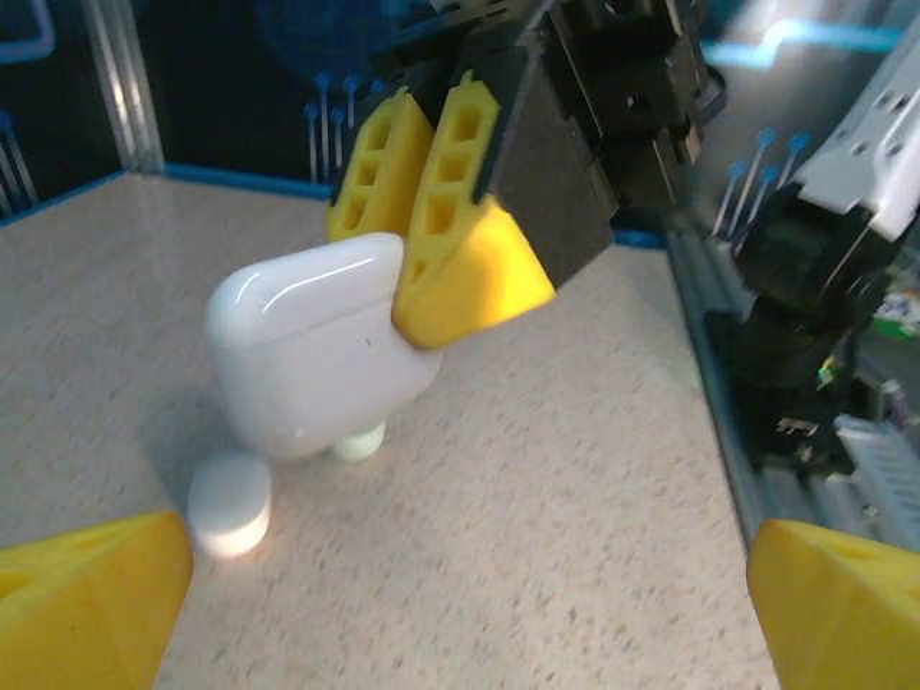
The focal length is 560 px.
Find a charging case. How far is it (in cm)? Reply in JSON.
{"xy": [314, 362], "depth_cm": 11.9}
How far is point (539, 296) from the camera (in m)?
0.141
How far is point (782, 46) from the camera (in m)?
0.584
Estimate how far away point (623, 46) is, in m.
0.141
